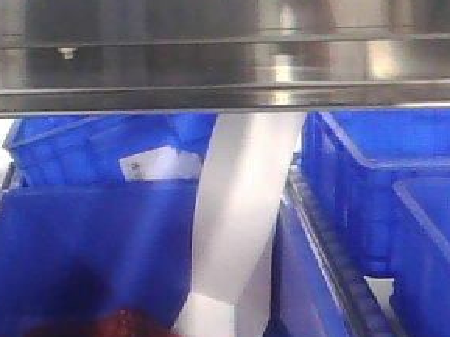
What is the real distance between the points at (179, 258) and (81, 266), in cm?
12.2
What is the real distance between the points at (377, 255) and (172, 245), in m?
0.30
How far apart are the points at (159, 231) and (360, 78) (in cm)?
61.4
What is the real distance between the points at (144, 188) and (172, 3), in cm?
67.1
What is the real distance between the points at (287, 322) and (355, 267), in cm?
21.0
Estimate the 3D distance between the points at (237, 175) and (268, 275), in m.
0.12
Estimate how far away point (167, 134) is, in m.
0.95
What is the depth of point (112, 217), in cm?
93.4
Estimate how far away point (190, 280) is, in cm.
94.8
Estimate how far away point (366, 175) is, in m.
1.01
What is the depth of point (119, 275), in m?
0.95
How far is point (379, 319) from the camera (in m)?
0.98
